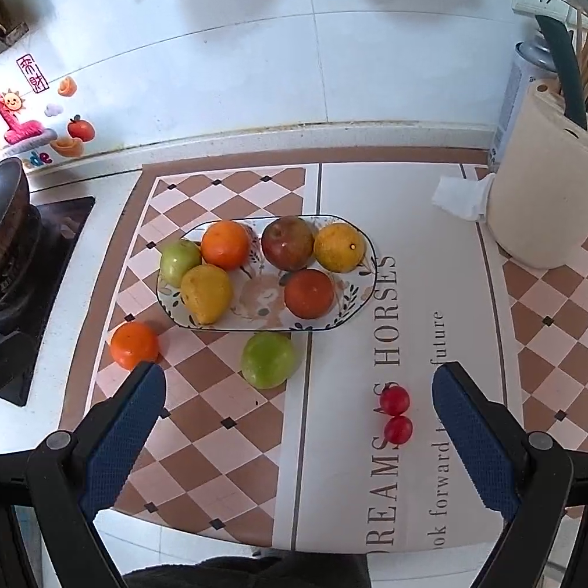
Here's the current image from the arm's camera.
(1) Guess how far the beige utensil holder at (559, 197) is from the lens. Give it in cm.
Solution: It's 31 cm away.
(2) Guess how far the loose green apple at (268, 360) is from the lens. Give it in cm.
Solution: It's 35 cm away.
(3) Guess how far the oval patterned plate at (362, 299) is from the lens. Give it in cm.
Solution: It's 40 cm away.
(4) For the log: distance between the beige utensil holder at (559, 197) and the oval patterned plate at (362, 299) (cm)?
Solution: Just about 25 cm.
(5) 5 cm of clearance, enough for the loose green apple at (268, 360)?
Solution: no
